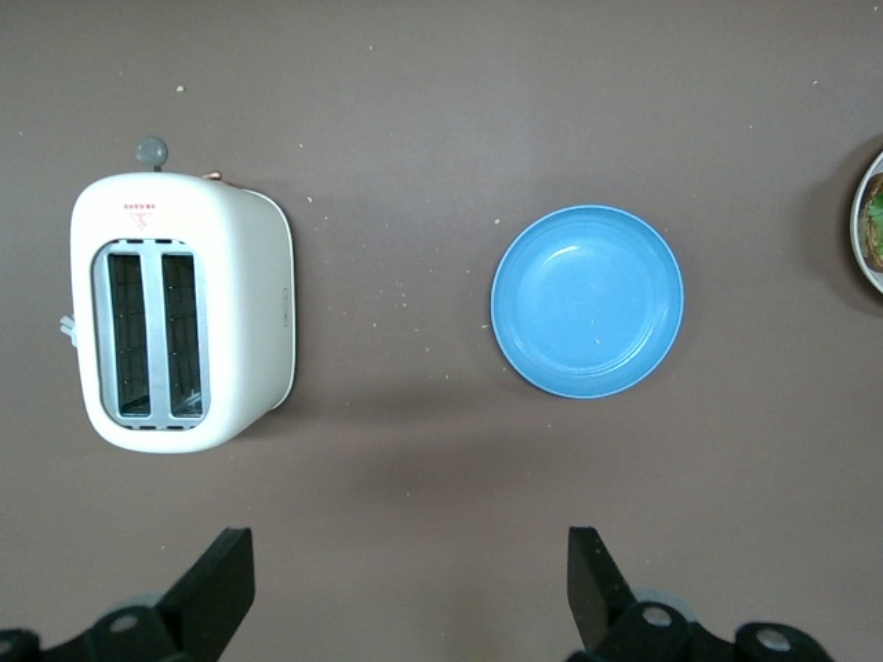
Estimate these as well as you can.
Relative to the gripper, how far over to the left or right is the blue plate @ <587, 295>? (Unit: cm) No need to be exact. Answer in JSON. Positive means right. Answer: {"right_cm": 16}
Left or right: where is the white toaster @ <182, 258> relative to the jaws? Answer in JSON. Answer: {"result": "left"}
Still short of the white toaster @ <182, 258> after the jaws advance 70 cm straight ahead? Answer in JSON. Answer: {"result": false}
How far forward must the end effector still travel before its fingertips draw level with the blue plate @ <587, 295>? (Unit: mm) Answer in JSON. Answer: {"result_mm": 407}
